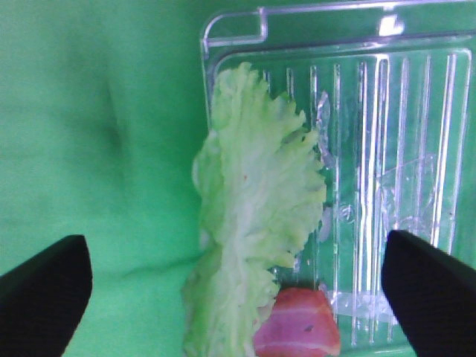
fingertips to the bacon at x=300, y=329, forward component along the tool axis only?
The bacon at x=300, y=329 is 5.5 cm ahead.
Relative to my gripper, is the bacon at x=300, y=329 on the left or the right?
Confirmed: right.
